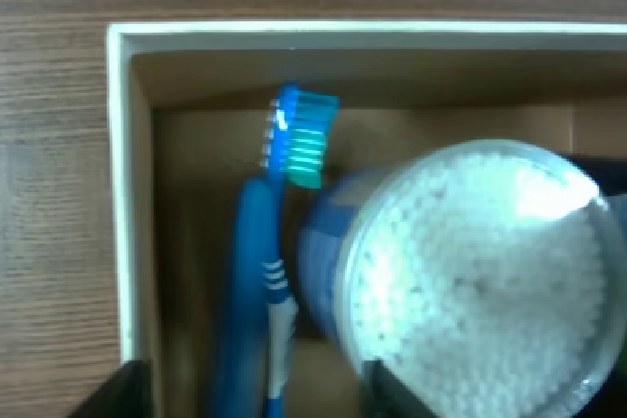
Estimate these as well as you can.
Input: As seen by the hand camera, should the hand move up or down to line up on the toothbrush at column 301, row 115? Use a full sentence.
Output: Going by the hand-eye camera, the hand must shift toward the toothbrush at column 301, row 115 up.
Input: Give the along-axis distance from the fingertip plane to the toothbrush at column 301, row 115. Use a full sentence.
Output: The toothbrush at column 301, row 115 lies ahead of the gripper tips, along the gripper axis, by 0.075 m.
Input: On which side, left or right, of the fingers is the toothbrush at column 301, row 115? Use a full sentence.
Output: Measured against the claw, the toothbrush at column 301, row 115 lies right.
